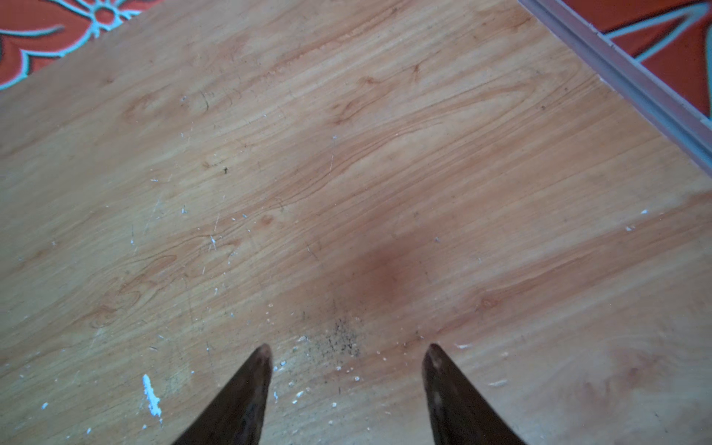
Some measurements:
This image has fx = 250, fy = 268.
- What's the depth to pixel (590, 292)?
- Somewhere near 14.1 cm.
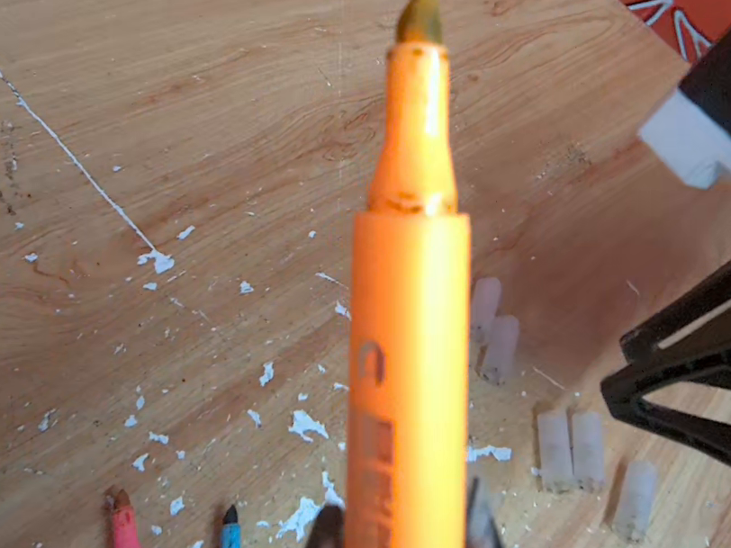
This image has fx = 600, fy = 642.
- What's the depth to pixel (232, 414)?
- Somewhere near 29.1 cm.
